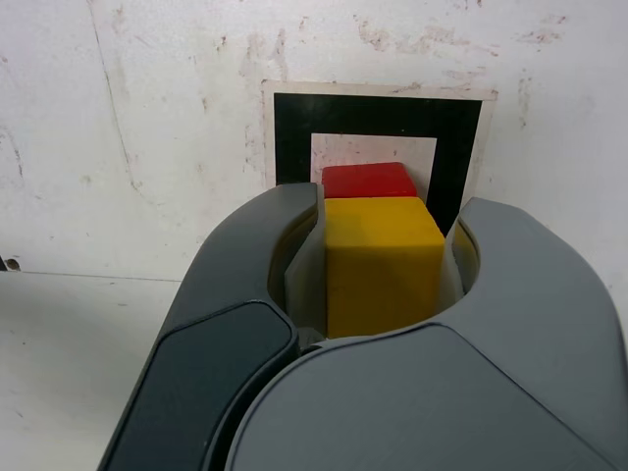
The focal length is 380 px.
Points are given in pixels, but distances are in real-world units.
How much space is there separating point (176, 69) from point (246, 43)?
0.04 meters

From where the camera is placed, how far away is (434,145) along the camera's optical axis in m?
0.18

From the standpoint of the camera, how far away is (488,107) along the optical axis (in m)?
0.17

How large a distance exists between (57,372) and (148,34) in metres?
0.25

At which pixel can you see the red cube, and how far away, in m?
(369,180), 0.167 m

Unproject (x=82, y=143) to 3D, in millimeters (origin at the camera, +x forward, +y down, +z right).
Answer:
(193, -47, -116)

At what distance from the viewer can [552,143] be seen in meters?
0.18

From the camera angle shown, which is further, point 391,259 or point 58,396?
point 58,396

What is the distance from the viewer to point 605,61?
0.525 feet

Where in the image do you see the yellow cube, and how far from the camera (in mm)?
[380,264], 114 mm

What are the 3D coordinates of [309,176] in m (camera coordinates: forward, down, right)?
(0.193, -0.030, -0.001)

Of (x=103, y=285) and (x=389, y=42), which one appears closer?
(x=389, y=42)

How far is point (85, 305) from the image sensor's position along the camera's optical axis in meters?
0.24

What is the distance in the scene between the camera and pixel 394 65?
0.17m

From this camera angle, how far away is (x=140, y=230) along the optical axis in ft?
0.70

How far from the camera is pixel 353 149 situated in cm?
18.5

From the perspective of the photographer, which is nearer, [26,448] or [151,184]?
[151,184]

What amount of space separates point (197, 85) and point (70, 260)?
0.445 feet

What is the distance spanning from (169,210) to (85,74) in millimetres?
74
